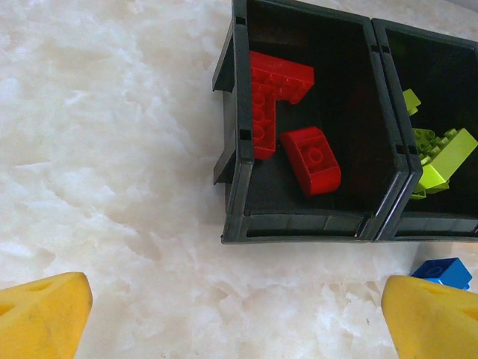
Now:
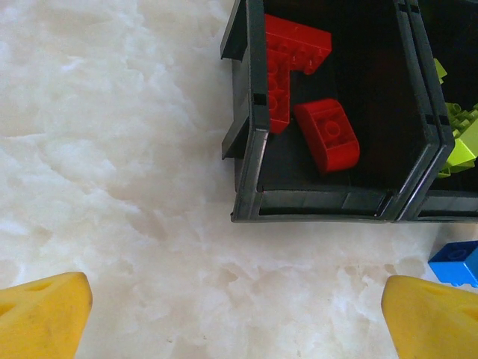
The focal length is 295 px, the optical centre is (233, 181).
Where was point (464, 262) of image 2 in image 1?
[439, 279]
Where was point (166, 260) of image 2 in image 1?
[161, 280]
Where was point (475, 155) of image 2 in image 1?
[445, 180]
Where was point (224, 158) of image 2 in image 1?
[215, 183]
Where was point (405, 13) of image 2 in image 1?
[378, 53]
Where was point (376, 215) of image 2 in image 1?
[355, 235]
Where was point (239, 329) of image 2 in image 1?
[229, 344]
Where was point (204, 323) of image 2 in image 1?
[196, 339]
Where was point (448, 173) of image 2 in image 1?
[424, 195]
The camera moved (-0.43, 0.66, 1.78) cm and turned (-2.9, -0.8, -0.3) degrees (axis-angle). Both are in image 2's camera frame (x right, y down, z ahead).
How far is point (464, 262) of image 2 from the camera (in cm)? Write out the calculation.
Same point in image 1: (439, 279)
Lens distortion: small
With the camera's turn undone = (439, 279) rotated by (2.9, 0.8, 0.3) degrees = (441, 265)
Parallax in x = 441 − 464 = -23 px
Pixels from centre = 441 − 233 = 208 px
Depth = (focal length × move right − pixels from centre × move ahead) / parallax = (295 × (-0.43) − 208 × 1.78) / (-23) = (-126.85 − 370.24) / (-23) = -497.09 / (-23) = 21.6 cm
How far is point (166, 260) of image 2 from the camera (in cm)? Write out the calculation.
Same point in image 1: (161, 280)
Lens distortion: small
With the camera's turn undone = (161, 280) rotated by (2.9, 0.8, 0.3) degrees = (166, 263)
Parallax in y = 263 − 260 = 3 px, too small to triangulate
Depth ≈ 19.4 cm
